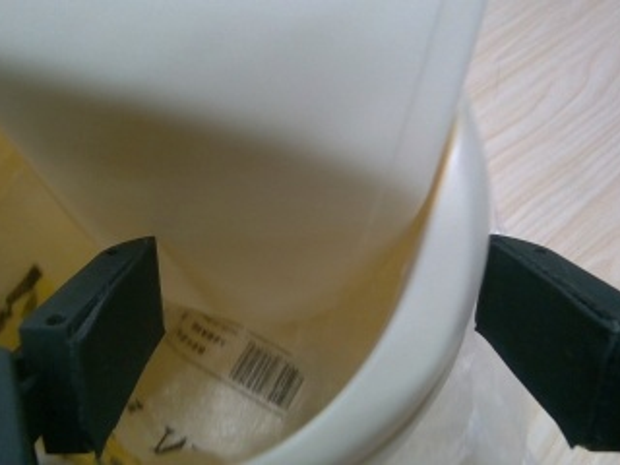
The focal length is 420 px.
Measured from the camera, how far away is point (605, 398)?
6.8cm

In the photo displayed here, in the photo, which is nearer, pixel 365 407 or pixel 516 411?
pixel 365 407

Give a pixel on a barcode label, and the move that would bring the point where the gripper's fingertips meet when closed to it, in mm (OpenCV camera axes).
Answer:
(266,372), offset (-24, 64, 98)

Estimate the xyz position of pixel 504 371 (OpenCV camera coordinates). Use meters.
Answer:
(0.102, 0.073, 0.229)

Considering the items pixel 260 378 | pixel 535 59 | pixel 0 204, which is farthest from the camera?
pixel 535 59

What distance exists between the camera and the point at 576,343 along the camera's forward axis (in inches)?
2.86

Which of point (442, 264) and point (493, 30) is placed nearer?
point (442, 264)

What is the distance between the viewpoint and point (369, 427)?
69 mm

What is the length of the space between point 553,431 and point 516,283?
173 millimetres

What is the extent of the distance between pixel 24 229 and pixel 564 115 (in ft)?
1.22

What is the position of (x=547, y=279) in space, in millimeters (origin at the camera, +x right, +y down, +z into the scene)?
(43, 9, 79)

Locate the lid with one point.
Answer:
(237, 136)

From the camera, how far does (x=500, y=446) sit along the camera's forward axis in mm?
208

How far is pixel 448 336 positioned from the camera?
7.1cm

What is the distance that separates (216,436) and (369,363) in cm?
15.7

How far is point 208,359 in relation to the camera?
0.704ft

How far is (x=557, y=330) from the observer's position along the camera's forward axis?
7.7 centimetres

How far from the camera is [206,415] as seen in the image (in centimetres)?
20.0
